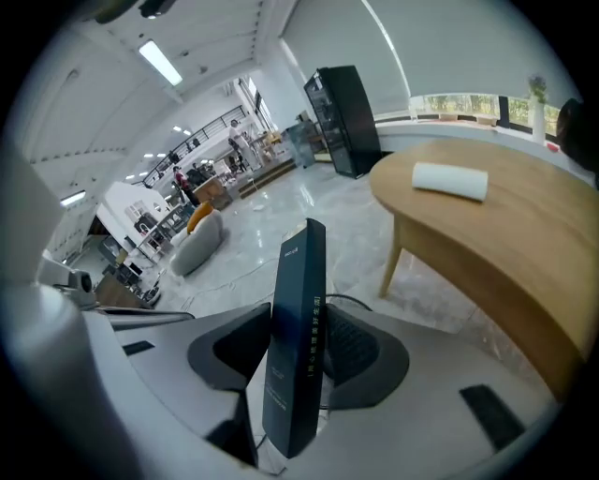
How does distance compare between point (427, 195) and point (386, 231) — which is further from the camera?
point (386, 231)

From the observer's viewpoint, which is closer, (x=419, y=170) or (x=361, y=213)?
(x=419, y=170)

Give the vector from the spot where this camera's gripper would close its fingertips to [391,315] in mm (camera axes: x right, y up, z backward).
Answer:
(328, -223, -297)

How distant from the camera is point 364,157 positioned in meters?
1.17

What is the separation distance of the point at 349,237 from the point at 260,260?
61.7 centimetres

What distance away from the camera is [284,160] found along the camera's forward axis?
3033 millimetres

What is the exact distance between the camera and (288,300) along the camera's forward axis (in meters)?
0.09

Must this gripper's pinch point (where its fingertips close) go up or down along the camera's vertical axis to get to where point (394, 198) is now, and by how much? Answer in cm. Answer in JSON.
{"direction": "up", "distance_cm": 10.7}

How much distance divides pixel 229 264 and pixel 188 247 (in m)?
0.54

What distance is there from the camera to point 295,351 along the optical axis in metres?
0.07

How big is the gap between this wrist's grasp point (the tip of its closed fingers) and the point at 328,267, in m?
0.60

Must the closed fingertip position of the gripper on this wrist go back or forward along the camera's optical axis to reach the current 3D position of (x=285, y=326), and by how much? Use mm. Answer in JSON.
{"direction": "back", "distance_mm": 21}

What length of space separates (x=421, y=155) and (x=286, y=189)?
1823 mm

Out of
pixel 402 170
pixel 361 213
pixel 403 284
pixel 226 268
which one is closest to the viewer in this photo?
pixel 402 170

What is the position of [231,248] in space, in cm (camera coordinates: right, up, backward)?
(-67.2, -12.3, -130.7)

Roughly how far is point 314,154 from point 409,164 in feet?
8.21

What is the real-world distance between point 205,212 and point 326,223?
4.063 ft

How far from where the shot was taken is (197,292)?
3.331 ft

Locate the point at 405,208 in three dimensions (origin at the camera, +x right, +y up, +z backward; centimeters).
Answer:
(13.3, 3.5, -15.1)

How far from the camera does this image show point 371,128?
1.04 m

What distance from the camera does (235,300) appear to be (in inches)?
30.72

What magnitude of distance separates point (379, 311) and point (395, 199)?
1.456 feet

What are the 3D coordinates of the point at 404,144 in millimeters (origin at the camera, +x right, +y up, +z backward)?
(1015, 885, -1031)

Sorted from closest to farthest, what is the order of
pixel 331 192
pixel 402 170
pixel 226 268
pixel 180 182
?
pixel 402 170
pixel 226 268
pixel 331 192
pixel 180 182

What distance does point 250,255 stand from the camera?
3.519ft

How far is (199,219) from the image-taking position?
4.182 feet

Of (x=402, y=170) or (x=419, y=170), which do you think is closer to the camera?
(x=419, y=170)
